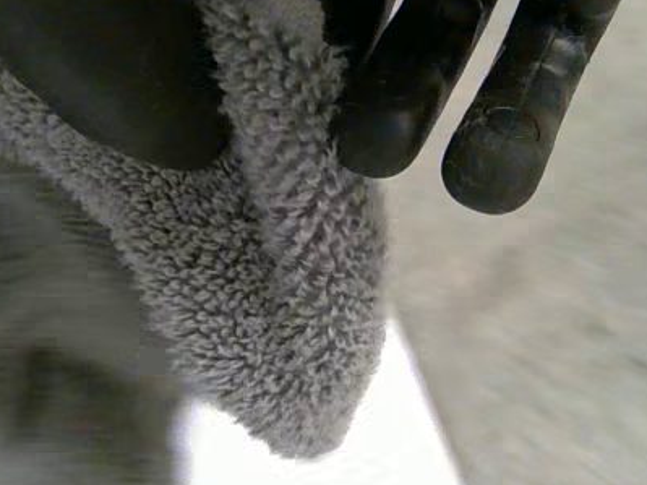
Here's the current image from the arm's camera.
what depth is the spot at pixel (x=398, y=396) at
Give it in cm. 50.6 cm
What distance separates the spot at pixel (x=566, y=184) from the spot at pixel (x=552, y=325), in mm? 116 mm
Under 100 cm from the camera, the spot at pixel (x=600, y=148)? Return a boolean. True
